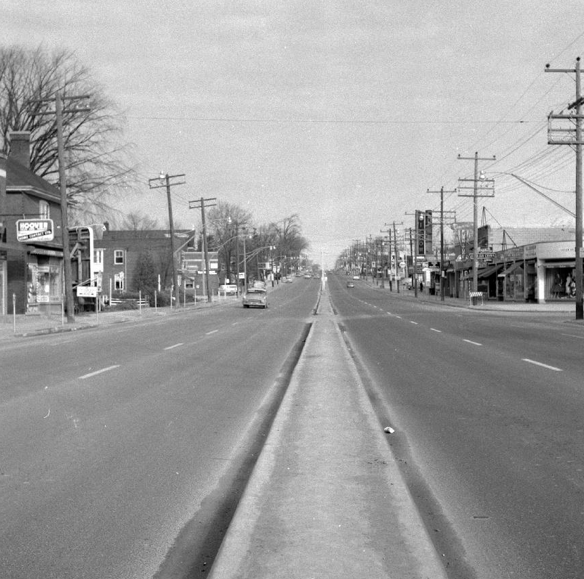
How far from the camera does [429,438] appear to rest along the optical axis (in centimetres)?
862

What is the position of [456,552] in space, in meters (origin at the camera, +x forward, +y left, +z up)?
(5.00, -1.09, -1.74)

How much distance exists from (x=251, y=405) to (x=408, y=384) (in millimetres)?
3384

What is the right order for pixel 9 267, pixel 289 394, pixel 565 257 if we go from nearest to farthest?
pixel 289 394
pixel 9 267
pixel 565 257

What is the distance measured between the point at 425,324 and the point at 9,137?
3384cm

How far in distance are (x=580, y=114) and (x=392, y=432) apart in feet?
106

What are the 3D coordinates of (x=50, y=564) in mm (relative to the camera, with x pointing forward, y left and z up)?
(4797, 1529, -1741)

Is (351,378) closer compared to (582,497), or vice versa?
(582,497)

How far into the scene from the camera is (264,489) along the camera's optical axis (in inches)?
236

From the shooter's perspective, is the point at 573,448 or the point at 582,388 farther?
the point at 582,388

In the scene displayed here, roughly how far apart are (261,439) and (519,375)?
7202 mm

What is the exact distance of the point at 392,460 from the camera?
273 inches

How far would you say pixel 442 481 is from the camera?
679 cm

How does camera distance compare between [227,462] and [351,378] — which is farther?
[351,378]

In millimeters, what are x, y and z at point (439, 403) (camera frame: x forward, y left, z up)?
(11060, -2165, -1681)

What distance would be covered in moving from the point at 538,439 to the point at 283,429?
2.85m

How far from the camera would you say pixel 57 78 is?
178 ft

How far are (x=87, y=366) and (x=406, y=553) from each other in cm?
1246

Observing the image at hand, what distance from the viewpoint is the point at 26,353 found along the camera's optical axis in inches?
771

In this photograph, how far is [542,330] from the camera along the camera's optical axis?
28673mm

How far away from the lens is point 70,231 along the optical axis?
46325 mm

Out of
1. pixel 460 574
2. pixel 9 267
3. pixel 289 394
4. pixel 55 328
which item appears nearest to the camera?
pixel 460 574

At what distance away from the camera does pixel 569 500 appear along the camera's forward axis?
609 centimetres
